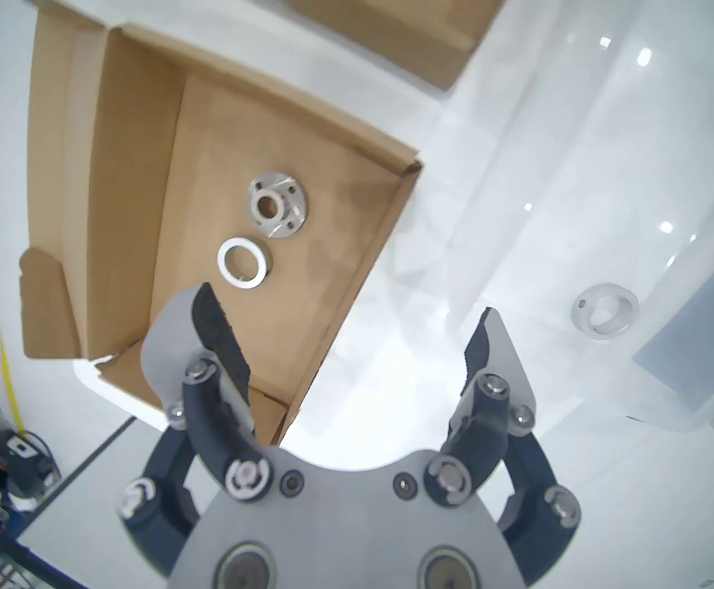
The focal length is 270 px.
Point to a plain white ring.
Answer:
[244,263]

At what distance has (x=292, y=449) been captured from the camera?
1.203 ft

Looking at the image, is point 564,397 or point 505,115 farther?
point 564,397

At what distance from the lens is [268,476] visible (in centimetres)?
5.7

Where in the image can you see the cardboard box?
(312, 184)

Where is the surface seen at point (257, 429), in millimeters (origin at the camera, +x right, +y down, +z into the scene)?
(-100, 145, 291)

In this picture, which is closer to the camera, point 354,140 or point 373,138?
point 373,138

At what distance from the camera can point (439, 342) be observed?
268mm

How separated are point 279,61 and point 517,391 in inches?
10.37

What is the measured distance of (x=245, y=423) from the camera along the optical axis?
7.9 cm

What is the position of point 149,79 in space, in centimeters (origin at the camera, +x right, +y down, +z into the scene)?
(-15.1, -16.6, 18.7)

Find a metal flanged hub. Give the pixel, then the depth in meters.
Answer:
(277, 203), 0.216 meters

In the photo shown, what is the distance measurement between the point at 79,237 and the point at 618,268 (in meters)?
0.48

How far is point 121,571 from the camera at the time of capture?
0.75 metres

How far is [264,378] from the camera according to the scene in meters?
0.32

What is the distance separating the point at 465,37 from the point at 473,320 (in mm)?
209

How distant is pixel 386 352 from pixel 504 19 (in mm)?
284

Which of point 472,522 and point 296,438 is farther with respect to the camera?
point 296,438

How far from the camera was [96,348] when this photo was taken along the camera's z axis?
272 mm

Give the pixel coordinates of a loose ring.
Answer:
[605, 310]

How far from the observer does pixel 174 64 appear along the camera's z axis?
196 millimetres
